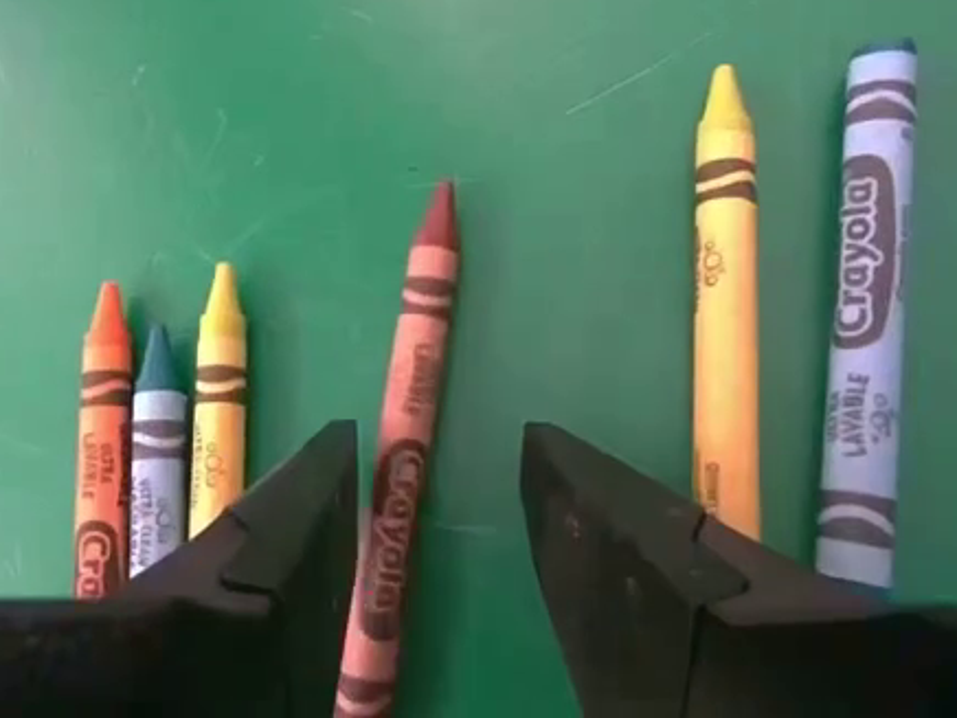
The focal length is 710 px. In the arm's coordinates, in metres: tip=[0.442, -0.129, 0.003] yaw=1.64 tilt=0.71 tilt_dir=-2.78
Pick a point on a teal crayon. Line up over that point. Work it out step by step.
Teal crayon: at (161, 400)
Going straight down, the gripper lands at: (448, 456)
Gap right in the picture ~ -0.047 m
Gap up in the picture ~ 0.010 m
Picture right, in the arm's axes = (cos(yaw), sin(yaw)) = (cos(1.64), sin(1.64)) = (-0.069, 0.998)
Picture up, in the arm's axes = (-sin(yaw), cos(yaw)) = (-0.998, -0.069)
Move = gap right * picture right + gap up * picture up = -0.047 * (-0.069, 0.998) + 0.010 * (-0.998, -0.069) = (-0.007, -0.048) m
New position = tip + move = (0.442, -0.129) + (-0.007, -0.048) = (0.435, -0.177) m
Distance to move = sqrt((-0.007)**2 + (-0.048)**2) = 0.049 m
Already lined up (within 0.02 m)? 0.049 >= 0.02, so no
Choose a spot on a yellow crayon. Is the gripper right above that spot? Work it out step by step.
Yellow crayon: at (727, 200)
Going straight down, the gripper lands at: (448, 456)
Gap right in the picture ~ 0.045 m
Gap up in the picture ~ 0.035 m
Picture right, in the arm's axes = (cos(yaw), sin(yaw)) = (cos(1.64), sin(1.64)) = (-0.069, 0.998)
Picture up, in the arm's axes = (-sin(yaw), cos(yaw)) = (-0.998, -0.069)
Move = gap right * picture right + gap up * picture up = 0.045 * (-0.069, 0.998) + 0.035 * (-0.998, -0.069) = (-0.038, 0.042) m
New position = tip + move = (0.442, -0.129) + (-0.038, 0.042) = (0.404, -0.087) m
Distance to move = sqrt((-0.038)**2 + 0.042**2) = 0.057 m
Lined up (within 0.02 m)? 0.057 >= 0.02, so no
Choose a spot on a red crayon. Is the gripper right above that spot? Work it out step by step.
Red crayon: at (429, 286)
Going straight down, the gripper lands at: (448, 456)
Gap right in the picture ~ 0.000 m
Gap up in the picture ~ 0.026 m
Picture right, in the arm's axes = (cos(yaw), sin(yaw)) = (cos(1.64), sin(1.64)) = (-0.069, 0.998)
Picture up, in the arm's axes = (-sin(yaw), cos(yaw)) = (-0.998, -0.069)
Move = gap right * picture right + gap up * picture up = 0.000 * (-0.069, 0.998) + 0.026 * (-0.998, -0.069) = (-0.026, -0.002) m
New position = tip + move = (0.442, -0.129) + (-0.026, -0.002) = (0.416, -0.131) m
Distance to move = sqrt((-0.026)**2 + (-0.002)**2) = 0.026 m
Lined up (within 0.02 m)? 0.026 >= 0.02, so no
